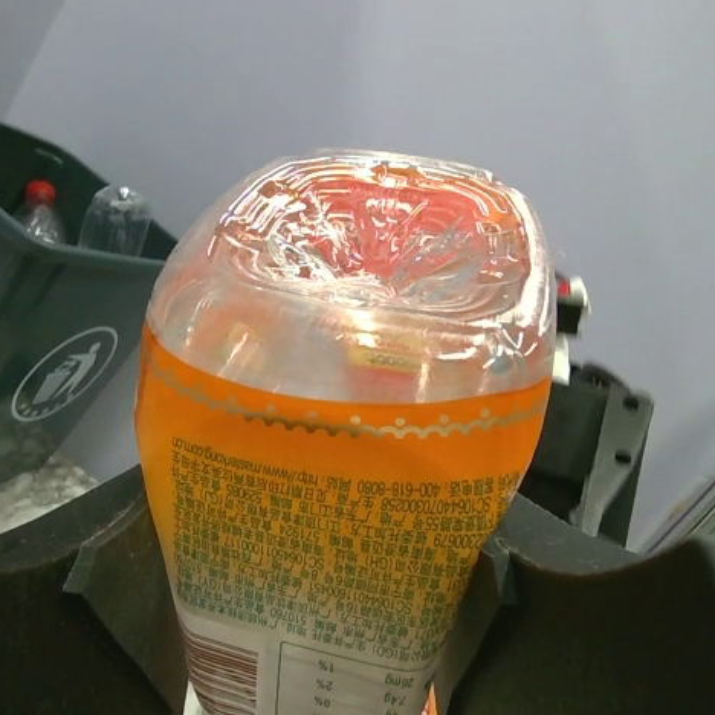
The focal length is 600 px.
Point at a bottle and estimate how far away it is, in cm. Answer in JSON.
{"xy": [347, 335], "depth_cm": 7.9}
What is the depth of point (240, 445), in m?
0.078
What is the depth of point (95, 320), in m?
0.587
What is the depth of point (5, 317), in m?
0.477
